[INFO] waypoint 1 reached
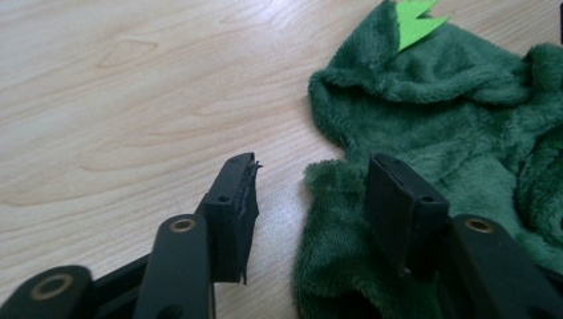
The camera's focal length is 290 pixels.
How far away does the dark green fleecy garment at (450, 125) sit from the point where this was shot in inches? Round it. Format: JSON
{"value_in": 5}
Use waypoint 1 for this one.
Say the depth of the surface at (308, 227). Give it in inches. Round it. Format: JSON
{"value_in": 4}
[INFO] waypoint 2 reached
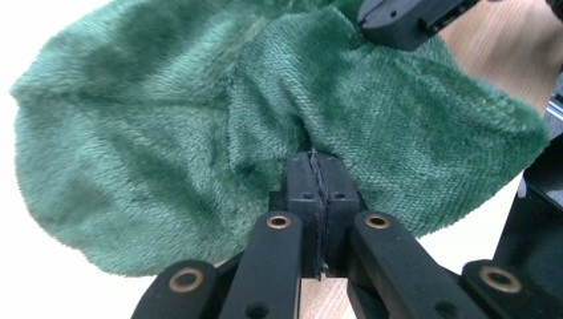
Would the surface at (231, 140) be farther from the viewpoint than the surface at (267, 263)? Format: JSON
{"value": true}
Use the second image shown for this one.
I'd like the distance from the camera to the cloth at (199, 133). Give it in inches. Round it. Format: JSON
{"value_in": 4}
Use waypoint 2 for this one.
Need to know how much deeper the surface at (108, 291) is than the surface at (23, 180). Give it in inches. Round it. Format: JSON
{"value_in": 1}
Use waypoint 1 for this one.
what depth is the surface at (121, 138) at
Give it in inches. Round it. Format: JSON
{"value_in": 5}
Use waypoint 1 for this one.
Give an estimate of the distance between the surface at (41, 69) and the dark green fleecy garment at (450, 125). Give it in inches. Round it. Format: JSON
{"value_in": 8}
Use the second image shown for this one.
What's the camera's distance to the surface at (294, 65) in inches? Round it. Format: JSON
{"value_in": 4}
